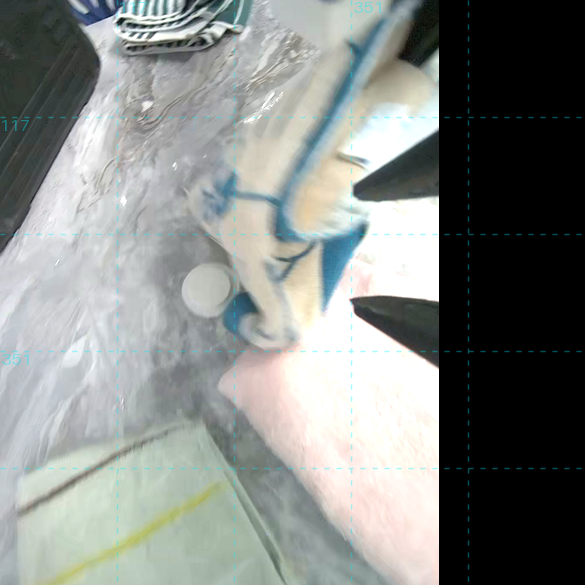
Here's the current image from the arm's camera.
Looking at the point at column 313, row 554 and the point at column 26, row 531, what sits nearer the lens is the point at column 313, row 554.
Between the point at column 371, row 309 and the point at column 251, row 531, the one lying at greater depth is the point at column 251, row 531.
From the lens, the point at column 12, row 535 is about 0.282 meters away.
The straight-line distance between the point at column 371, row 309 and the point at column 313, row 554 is 0.224 meters.
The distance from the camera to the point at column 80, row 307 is 0.328 meters.
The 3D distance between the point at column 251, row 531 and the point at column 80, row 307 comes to 0.243 meters.
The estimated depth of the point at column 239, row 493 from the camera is 0.250 meters.
